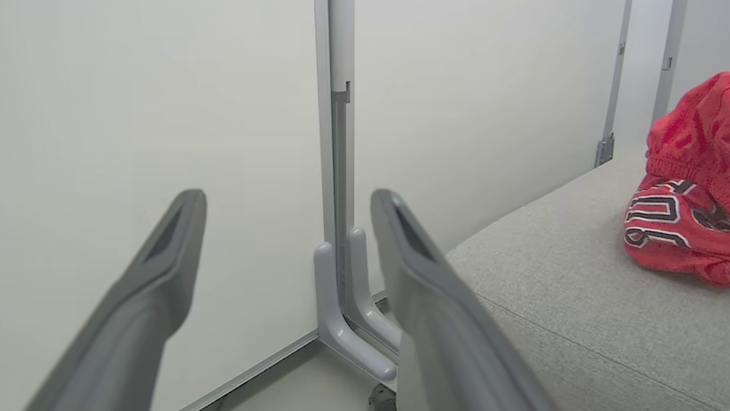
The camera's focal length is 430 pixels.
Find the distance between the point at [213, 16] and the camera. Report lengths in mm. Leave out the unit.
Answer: 474
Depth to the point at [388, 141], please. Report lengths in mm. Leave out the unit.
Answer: 762
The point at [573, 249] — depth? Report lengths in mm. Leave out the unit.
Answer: 476
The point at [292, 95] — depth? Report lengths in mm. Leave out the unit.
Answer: 589
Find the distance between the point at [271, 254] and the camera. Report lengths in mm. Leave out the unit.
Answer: 647
